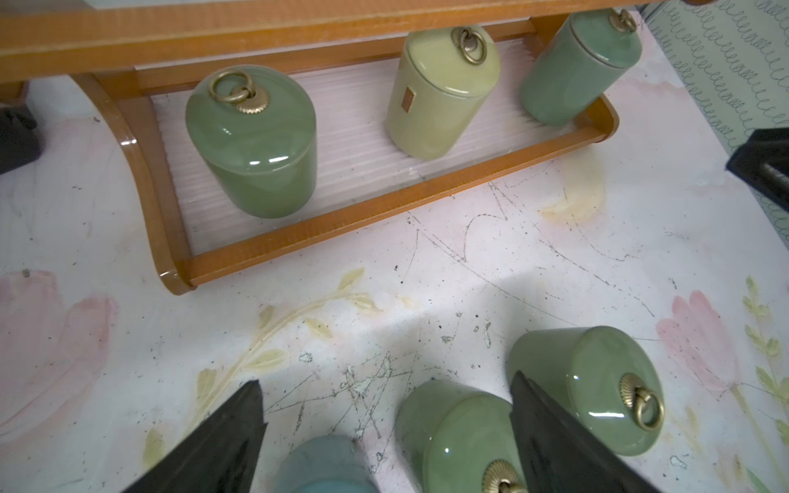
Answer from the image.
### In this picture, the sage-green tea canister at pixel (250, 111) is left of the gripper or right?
left

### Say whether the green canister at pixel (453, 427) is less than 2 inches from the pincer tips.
no

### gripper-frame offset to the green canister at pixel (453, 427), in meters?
right: 0.036 meters; down: 0.071 meters; forward: 0.032 meters

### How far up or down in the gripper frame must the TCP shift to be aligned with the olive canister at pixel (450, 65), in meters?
up: 0.103 meters

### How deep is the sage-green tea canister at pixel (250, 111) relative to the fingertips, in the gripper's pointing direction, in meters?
0.112 meters

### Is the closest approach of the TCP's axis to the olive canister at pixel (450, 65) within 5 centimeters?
no

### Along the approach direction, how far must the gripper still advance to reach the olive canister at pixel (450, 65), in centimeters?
17.2 centimeters

